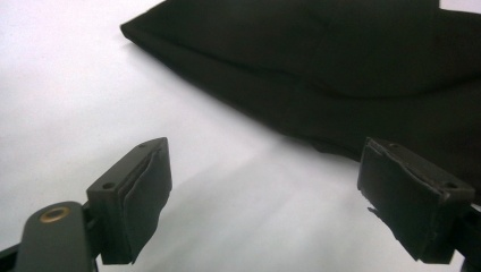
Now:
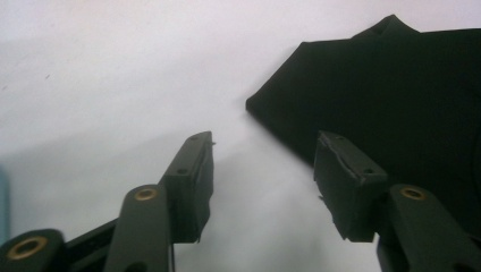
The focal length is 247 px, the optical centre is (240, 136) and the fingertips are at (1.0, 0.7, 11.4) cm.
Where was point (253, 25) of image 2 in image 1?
out of view
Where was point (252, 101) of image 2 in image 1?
[132, 29]
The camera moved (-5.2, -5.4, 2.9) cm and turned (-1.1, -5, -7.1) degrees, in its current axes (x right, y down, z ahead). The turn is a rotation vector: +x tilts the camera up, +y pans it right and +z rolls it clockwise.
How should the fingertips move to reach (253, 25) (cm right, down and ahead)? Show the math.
Same point in image 1: out of view, so can't triangulate
Depth by eye ~ 17.4 cm
Right of the camera = (x - centre x) * depth / focal length = (253 - 240) * 17.4 / 247 = 0.9 cm
Down from the camera = (y - centre y) * depth / focal length = (25 - 136) * 17.4 / 247 = -7.8 cm
Offset = (right, down, depth) - fingertips = (0.9, -7.8, 17.4) - (1.0, 0.7, 11.4) = (-0.1, -8.5, 6.0) cm
If I closed now, would that point be between the fingertips? no
